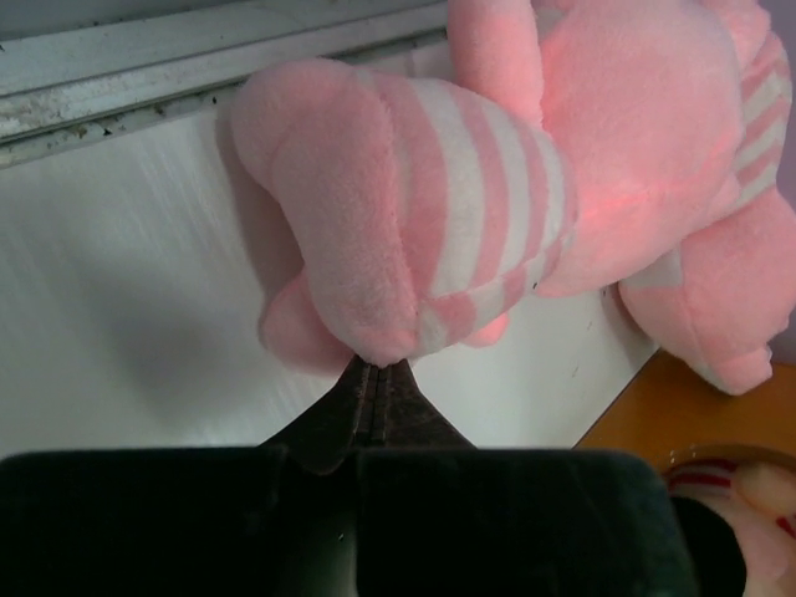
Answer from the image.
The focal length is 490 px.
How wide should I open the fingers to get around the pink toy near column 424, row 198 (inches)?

3.1 inches.

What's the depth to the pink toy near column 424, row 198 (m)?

0.117 meters.

